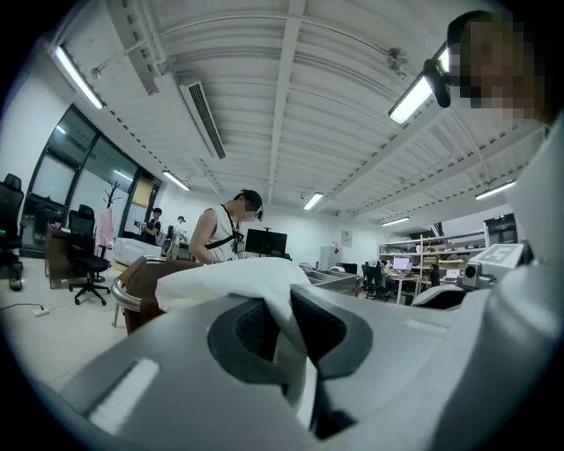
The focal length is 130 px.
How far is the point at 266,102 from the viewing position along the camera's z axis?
5.415 feet

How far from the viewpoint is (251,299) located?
0.081 metres

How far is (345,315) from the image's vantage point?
0.057 meters
